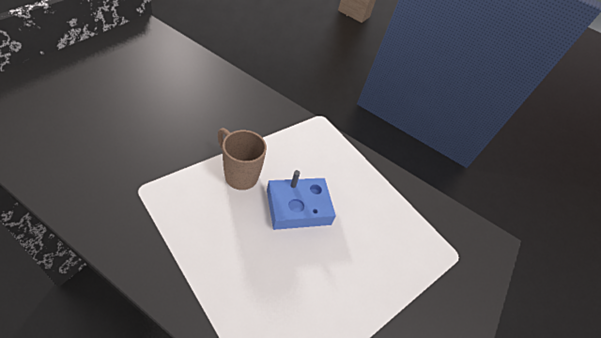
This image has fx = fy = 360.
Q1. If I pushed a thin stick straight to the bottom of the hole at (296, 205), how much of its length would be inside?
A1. 0.3 inches

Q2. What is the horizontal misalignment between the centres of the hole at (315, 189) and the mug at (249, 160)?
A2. 5.7 inches

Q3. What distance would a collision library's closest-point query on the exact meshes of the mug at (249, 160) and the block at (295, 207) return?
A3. 0.8 inches

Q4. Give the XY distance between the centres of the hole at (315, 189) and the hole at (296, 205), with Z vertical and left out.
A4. 2.2 inches

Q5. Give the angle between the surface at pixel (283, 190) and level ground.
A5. 0°

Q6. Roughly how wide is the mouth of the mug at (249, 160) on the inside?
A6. 2.7 inches

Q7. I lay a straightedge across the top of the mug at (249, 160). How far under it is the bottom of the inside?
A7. 3.4 inches

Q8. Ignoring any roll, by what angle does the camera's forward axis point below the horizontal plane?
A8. 50°

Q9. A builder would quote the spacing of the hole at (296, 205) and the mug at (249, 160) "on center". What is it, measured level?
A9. 5.0 inches

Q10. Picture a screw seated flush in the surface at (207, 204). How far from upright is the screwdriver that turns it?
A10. 0°

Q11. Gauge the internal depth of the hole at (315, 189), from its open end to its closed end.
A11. 0.6 inches

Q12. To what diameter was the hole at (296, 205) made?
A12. 1.1 inches

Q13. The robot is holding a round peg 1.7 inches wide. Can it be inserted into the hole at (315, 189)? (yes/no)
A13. No

